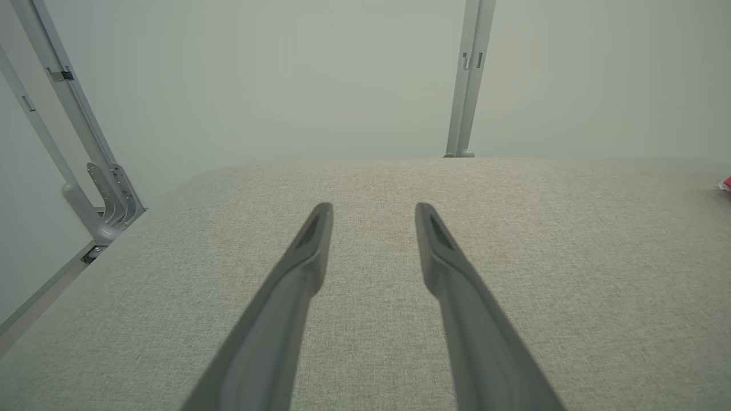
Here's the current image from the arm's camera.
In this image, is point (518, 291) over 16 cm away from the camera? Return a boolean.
True

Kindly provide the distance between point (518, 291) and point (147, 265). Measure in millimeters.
Close to 367 mm.

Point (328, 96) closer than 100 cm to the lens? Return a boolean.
True

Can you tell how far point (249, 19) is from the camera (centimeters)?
It's 61.6 cm away.

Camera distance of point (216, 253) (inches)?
Point (216, 253) sits about 11.6 in away.

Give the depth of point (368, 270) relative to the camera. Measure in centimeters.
26.5 cm, roughly.

